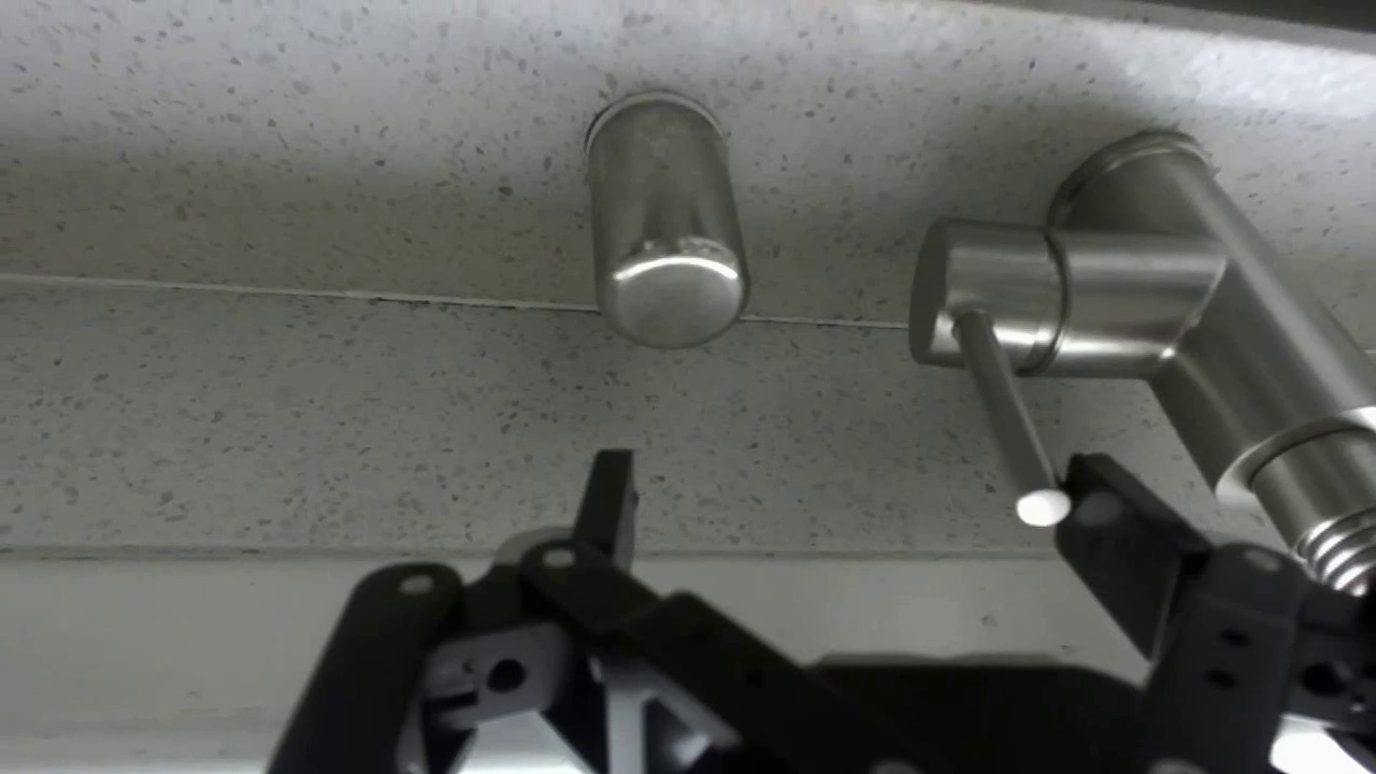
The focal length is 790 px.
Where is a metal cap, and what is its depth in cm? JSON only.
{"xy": [668, 225], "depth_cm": 20.7}
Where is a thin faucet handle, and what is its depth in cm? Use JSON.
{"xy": [1008, 414], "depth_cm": 18.8}
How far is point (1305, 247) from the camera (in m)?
0.31
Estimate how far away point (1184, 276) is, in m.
0.22
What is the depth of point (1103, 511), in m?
0.14
